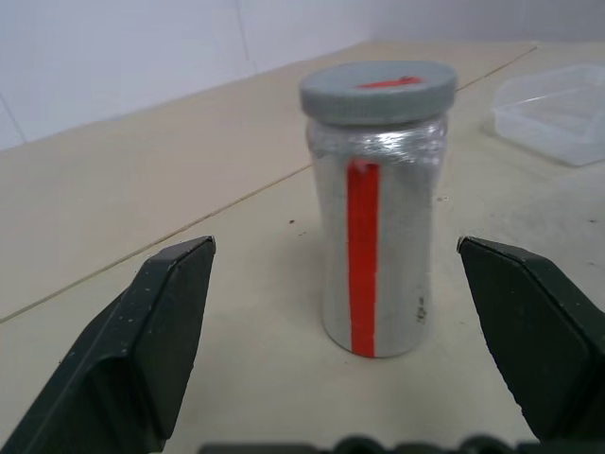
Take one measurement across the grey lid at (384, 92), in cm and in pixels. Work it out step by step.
Real span ≈ 4.4 cm
Edge pixels: (301, 92), (454, 92)
Span in the image = 454 - 301 = 153 px
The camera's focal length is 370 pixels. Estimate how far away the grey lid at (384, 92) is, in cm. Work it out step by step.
Distance = focal length × real span / span in the image = 370 × 4.4 / 153 = 10.6 cm
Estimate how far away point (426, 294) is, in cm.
14.1
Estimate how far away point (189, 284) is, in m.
0.08
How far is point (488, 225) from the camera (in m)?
0.20
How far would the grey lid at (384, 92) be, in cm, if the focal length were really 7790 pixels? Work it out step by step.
Distance = focal length × real span / span in the image = 7790 × 4.4 / 153 = 224.0 cm
